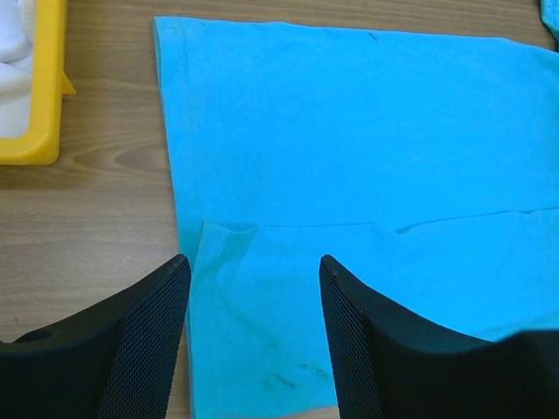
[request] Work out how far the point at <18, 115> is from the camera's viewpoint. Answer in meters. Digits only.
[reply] 0.252
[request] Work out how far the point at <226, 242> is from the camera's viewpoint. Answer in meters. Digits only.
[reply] 0.258
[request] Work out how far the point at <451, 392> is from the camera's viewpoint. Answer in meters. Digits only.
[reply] 0.049
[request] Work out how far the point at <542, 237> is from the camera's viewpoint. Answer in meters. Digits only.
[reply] 0.339
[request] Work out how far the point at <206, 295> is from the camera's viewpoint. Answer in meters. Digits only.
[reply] 0.262
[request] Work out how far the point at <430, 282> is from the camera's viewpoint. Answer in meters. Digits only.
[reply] 0.306
